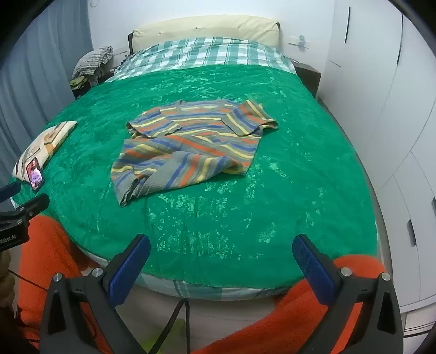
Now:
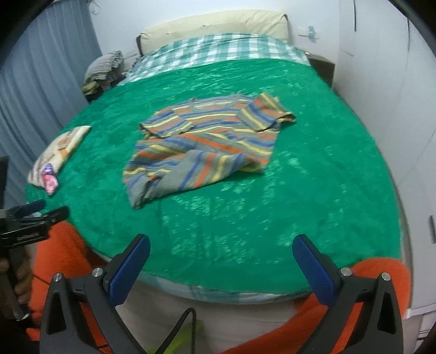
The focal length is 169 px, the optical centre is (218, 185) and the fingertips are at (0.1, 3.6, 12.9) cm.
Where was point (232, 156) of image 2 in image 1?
[216, 158]
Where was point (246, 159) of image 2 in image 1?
[229, 162]
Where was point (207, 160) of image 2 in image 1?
[192, 161]
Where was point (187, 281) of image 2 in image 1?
[172, 276]
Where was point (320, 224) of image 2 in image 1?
[298, 223]
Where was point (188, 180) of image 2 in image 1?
[173, 180]
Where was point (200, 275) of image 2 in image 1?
[185, 271]
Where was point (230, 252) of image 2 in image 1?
[213, 248]
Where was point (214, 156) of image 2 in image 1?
[199, 158]
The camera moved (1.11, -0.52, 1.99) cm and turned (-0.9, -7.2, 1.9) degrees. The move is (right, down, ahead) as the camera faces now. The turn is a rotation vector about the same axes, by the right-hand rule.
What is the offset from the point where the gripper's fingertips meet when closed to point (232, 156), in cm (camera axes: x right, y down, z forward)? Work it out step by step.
In image 1: (216, 158)
Lens distortion: small
Without the rotation = (216, 158) rotated by (0.9, 7.2, -1.9) degrees = (236, 155)
Disparity in x = 236 − 232 = 4 px, too small to triangulate
Depth ≈ 33.6 cm
Right of the camera = (x − centre x) × depth ÷ focal length = (232 − 218) × 33.6 ÷ 169 = 2.8 cm
Down from the camera = (y − centre y) × depth ÷ focal length = (156 − 185) × 33.6 ÷ 169 = -5.8 cm
Offset = (right, down, depth) − fingertips = (2.8, -5.8, 33.6) − (0.1, 3.6, 12.9) = (2.7, -9.4, 20.7) cm
Is that point where the fingertips would close? no
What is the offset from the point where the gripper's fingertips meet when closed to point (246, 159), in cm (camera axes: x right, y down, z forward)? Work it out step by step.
In image 1: (229, 162)
Lens distortion: small
Without the rotation = (229, 162) rotated by (0.9, 7.2, -1.9) degrees = (250, 158)
Disparity in x = 250 − 246 = 4 px, too small to triangulate
Depth ≈ 32.7 cm
Right of the camera = (x − centre x) × depth ÷ focal length = (246 − 218) × 32.7 ÷ 169 = 5.4 cm
Down from the camera = (y − centre y) × depth ÷ focal length = (159 − 185) × 32.7 ÷ 169 = -5.0 cm
Offset = (right, down, depth) − fingertips = (5.4, -5.0, 32.7) − (0.1, 3.6, 12.9) = (5.3, -8.6, 19.8) cm
Is that point where the fingertips would close? no
